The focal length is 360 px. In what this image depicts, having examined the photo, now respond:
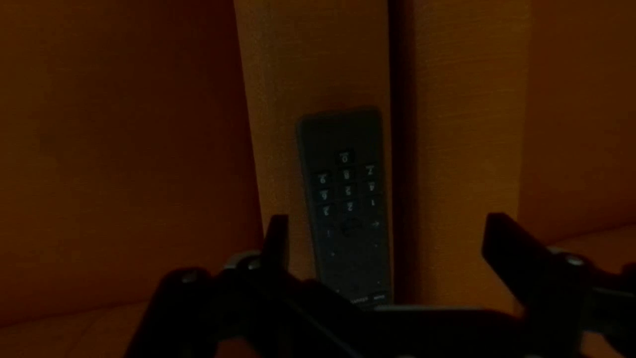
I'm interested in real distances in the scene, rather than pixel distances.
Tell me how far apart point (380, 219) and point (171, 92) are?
27.2 centimetres

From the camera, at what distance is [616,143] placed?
1.605ft

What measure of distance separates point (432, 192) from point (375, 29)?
0.106 m

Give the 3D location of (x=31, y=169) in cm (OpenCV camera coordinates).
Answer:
(-29.2, -1.1, 36.9)

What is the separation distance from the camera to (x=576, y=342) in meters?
0.074

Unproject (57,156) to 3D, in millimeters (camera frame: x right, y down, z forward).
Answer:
(-267, -24, 371)

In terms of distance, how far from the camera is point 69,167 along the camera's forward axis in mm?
375

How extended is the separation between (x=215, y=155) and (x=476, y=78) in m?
0.276

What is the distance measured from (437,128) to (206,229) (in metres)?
0.289

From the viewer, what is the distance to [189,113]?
0.384m

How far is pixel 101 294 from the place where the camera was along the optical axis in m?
0.405

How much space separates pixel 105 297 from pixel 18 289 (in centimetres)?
8.5

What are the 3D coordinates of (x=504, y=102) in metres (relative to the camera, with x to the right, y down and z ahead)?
(0.114, -0.049, 0.226)

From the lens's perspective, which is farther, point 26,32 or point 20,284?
point 20,284

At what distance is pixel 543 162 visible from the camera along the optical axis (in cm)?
47.4

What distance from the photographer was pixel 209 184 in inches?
15.90

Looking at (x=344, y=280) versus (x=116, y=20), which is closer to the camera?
(x=344, y=280)

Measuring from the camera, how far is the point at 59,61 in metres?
0.353

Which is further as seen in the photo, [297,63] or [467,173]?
[467,173]

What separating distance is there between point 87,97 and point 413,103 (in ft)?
1.058

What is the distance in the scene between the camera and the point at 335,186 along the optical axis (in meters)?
0.210

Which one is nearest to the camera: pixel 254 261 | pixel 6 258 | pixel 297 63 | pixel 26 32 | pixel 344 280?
pixel 254 261

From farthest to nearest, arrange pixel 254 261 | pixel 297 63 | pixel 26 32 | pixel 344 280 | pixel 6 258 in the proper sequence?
1. pixel 6 258
2. pixel 26 32
3. pixel 344 280
4. pixel 297 63
5. pixel 254 261
